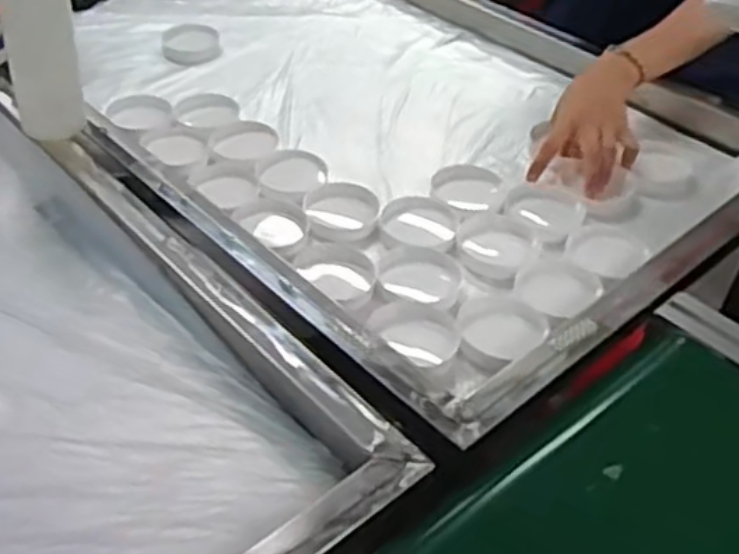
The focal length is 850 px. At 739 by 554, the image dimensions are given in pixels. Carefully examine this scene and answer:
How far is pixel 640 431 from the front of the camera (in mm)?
660

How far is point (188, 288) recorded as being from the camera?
753 millimetres

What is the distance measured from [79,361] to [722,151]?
29.26 inches

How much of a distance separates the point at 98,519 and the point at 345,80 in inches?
26.65

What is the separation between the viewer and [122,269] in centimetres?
78.7

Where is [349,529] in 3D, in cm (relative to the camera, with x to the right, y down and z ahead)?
(-1.5, 17.0, 57.4)

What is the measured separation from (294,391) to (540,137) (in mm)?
480

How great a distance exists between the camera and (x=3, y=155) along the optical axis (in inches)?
35.24

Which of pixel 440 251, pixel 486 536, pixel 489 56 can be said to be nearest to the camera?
pixel 486 536

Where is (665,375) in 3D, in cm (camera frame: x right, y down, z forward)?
(23.4, 7.9, 71.8)

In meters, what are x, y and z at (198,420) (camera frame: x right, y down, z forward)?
(-0.141, 0.117, 0.679)

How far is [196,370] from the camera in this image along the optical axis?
28.29 inches

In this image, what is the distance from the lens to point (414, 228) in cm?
86.5

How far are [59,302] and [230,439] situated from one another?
0.22 meters

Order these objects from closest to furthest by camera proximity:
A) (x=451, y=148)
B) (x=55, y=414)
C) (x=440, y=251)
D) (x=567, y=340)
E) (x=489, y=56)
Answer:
(x=55, y=414) → (x=567, y=340) → (x=440, y=251) → (x=451, y=148) → (x=489, y=56)

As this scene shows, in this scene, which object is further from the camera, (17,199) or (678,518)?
(17,199)

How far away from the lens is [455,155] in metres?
0.98

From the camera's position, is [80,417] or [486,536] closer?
[486,536]

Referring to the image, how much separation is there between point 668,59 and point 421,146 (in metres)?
0.31

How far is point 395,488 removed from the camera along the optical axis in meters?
0.60

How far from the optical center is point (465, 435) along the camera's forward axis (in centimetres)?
64.2

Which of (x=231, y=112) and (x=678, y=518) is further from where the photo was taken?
(x=231, y=112)

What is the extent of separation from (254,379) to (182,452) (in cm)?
9.5
